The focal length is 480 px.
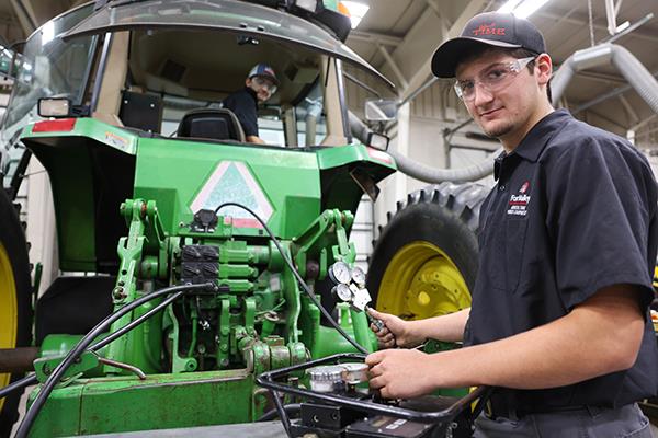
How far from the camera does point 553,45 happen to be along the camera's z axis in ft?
31.9

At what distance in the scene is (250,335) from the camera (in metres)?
2.09

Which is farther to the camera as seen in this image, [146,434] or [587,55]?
[587,55]

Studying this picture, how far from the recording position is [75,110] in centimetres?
261

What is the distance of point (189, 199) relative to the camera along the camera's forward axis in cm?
265

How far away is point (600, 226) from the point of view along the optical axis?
3.12ft

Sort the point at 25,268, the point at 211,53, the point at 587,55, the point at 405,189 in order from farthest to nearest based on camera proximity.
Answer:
the point at 405,189 > the point at 587,55 > the point at 211,53 > the point at 25,268

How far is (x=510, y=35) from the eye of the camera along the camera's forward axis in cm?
122

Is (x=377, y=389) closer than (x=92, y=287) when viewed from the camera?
Yes

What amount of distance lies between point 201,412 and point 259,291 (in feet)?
3.28

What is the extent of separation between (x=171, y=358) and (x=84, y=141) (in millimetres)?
1221

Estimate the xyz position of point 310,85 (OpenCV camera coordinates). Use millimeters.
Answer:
(-160, -1178, 4227)

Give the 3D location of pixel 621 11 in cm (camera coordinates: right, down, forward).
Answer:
(522, -371, 854)

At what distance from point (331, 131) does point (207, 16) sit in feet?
4.15

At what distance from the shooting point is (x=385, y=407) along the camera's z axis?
0.97 meters

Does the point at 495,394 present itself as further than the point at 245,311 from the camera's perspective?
No

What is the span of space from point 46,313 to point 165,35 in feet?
8.33

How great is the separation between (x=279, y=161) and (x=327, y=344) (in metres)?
1.13

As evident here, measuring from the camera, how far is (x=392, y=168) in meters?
3.16

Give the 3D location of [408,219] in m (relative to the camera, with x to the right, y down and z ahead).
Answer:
(0.50, 0.00, 2.99)

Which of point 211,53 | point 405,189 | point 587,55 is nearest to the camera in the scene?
point 211,53

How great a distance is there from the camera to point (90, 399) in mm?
1455

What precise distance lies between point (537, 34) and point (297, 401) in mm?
1301
